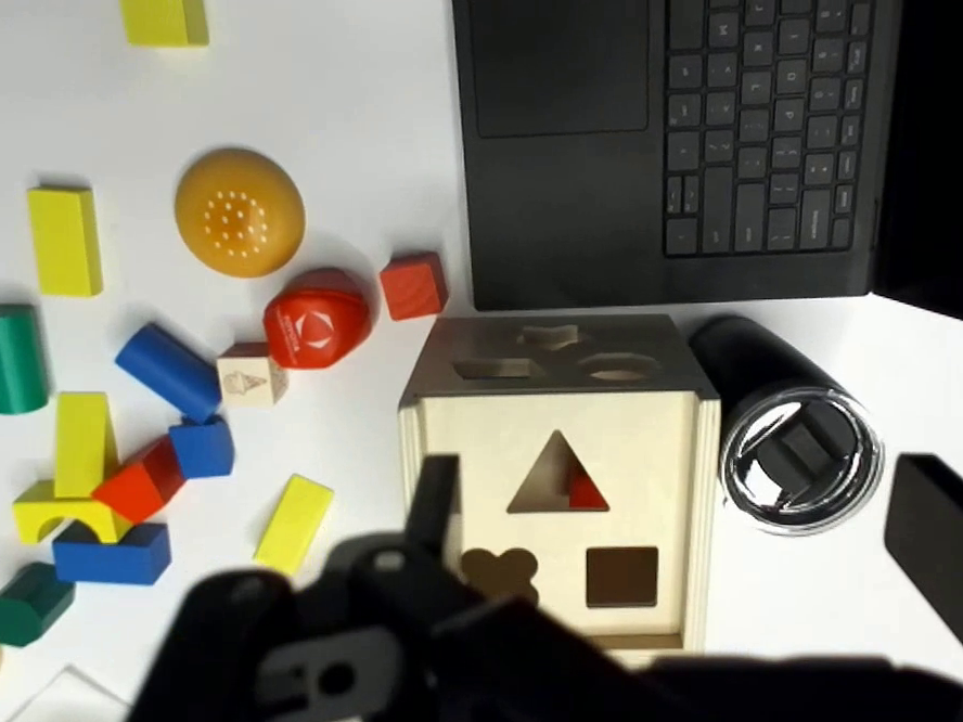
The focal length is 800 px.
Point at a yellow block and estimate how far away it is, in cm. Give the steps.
Pixel: (62, 207)
Edges: (58, 188), (72, 295)
Apparent size = sqrt((72 - 58)^2 + (295 - 188)^2) = 108 px
Real size: about 5.8 cm
Depth = focal length * real size / apparent size = 800 * 5.8 / 108 = 43.0 cm
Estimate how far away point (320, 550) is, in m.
0.516
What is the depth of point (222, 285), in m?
0.458
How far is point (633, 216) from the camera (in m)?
0.427
